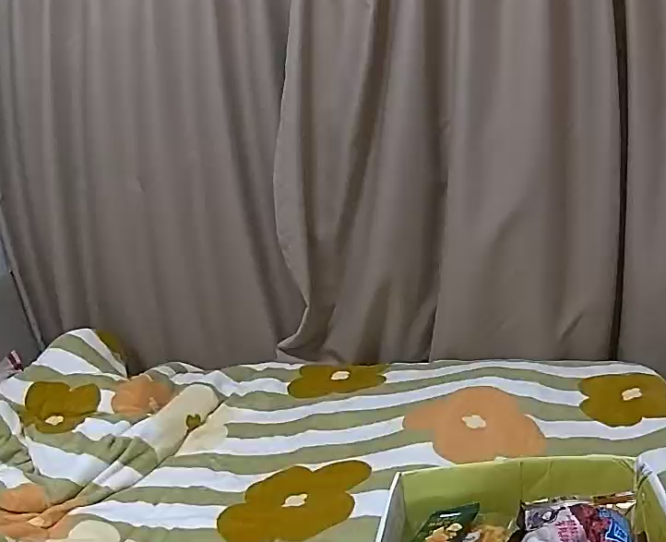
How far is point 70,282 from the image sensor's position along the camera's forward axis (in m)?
1.669

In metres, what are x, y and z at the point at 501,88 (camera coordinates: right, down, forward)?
(0.400, -0.482, 1.350)

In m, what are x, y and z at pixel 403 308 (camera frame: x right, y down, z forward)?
(0.193, 0.103, 1.539)

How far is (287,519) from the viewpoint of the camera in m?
0.874

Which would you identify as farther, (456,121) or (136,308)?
(136,308)

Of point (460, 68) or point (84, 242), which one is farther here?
point (84, 242)

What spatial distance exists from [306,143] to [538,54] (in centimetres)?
61.7

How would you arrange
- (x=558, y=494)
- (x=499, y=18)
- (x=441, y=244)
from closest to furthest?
(x=558, y=494) < (x=499, y=18) < (x=441, y=244)

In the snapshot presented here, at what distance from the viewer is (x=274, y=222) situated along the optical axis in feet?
5.208

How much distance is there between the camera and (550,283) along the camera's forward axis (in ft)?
4.674

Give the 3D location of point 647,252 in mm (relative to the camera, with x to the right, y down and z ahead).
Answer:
(838, -86, 1372)

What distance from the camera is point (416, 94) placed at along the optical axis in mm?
1395

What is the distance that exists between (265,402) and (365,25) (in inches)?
38.07

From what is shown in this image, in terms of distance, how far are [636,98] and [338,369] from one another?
1087 millimetres

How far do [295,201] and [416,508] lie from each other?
3.469ft

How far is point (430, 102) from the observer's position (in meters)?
1.412

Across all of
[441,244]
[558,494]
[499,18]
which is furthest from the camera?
[441,244]

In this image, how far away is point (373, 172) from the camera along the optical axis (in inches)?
58.17

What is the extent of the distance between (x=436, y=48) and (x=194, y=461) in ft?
3.759

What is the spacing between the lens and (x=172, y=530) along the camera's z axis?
0.894 meters

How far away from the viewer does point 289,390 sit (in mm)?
1405

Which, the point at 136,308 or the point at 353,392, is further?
the point at 136,308

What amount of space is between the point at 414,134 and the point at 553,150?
0.354 m
